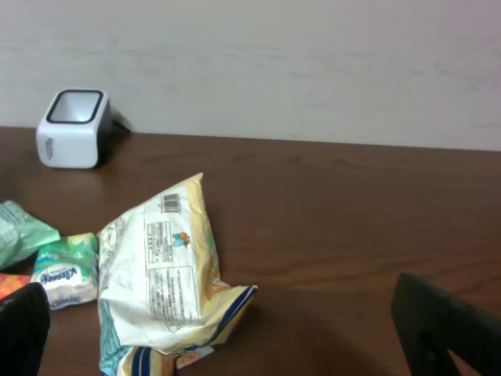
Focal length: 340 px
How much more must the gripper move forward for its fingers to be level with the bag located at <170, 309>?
around 0.105m
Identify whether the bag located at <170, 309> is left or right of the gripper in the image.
left
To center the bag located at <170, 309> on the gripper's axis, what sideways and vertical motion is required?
left 0.030m, down 0.103m
